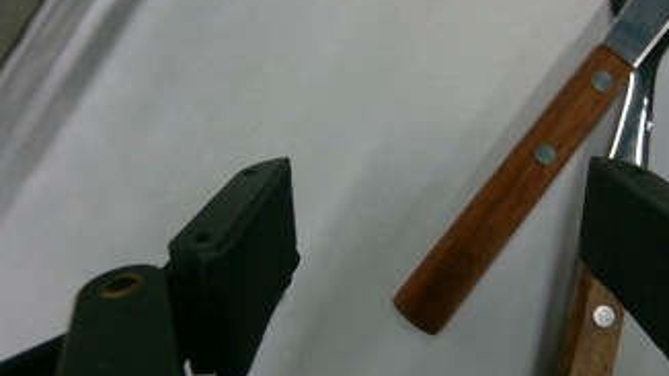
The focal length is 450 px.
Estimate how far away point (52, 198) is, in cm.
13.7
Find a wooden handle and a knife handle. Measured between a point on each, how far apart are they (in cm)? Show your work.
Wooden handle: at (592, 342), depth ≈ 13.1 cm
Knife handle: at (436, 288), depth ≈ 13.3 cm
Offset across the image ≈ 4.9 cm
Depth offset = 13.3 - 13.1 = 0.2 cm
Straight-line distance = √(offset across the image² + depth offset²) = √(4.9² + 0.2²) = 4.9 cm
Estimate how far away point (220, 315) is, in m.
0.064
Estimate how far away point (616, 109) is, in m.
0.140
